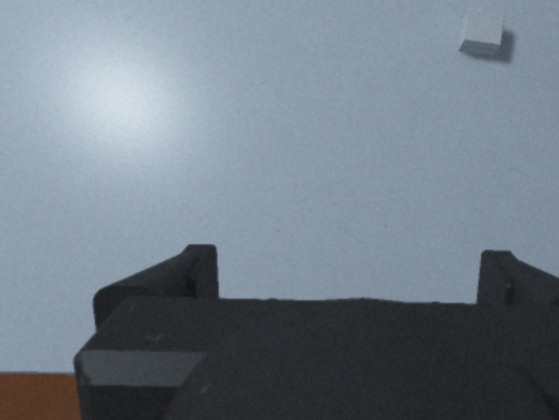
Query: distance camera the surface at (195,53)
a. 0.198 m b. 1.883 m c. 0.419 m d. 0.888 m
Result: c
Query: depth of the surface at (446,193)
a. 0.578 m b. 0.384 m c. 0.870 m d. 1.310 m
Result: b
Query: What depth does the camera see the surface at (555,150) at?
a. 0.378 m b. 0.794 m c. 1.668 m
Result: a
